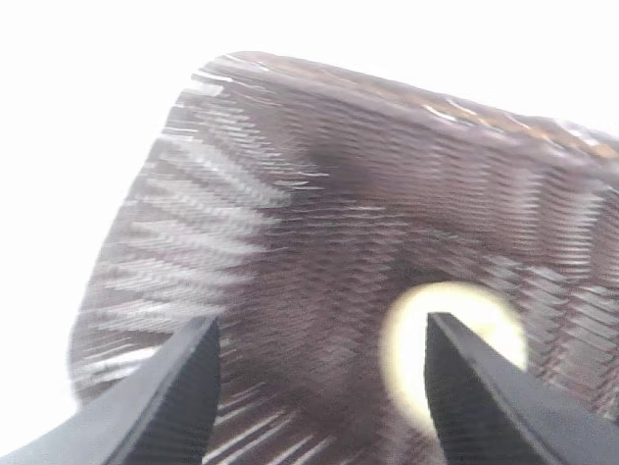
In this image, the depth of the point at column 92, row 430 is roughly 2.9 in.
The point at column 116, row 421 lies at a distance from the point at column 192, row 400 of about 0.6 in.
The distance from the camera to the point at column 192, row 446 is 3.4 in.
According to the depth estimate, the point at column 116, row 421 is 3.0 in from the camera.
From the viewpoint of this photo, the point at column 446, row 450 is 3.7 in away.
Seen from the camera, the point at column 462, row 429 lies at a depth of 3.3 in.
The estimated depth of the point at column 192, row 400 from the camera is 3.5 in.
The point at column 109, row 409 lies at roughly 3.2 in from the camera.
